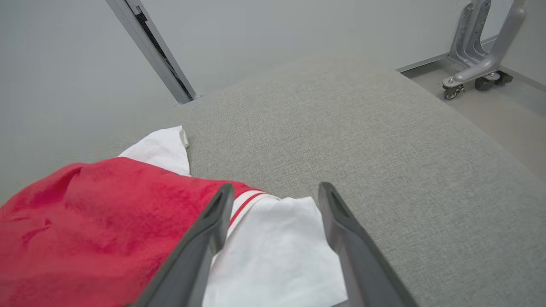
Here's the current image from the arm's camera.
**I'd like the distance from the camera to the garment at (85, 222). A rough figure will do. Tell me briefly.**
Looking through the camera, the garment at (85, 222) is about 22 cm away.

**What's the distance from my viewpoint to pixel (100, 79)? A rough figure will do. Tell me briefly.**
Measured from the camera, pixel (100, 79) is 58 cm away.

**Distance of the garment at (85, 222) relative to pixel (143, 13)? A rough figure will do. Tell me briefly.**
Going straight from pixel (143, 13) to the garment at (85, 222) covers 56 cm.

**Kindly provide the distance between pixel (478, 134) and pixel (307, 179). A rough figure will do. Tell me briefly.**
The distance separating pixel (478, 134) and pixel (307, 179) is roughly 20 cm.

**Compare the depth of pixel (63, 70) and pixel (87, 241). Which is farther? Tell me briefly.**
In this photo, of pixel (63, 70) and pixel (87, 241), the more distant one is pixel (63, 70).

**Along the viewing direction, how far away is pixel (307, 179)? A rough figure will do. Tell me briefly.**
Relative to the camera, pixel (307, 179) sits at a depth of 23 cm.

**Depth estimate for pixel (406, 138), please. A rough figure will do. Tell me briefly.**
From where the picture was taken, pixel (406, 138) is about 23 cm away.

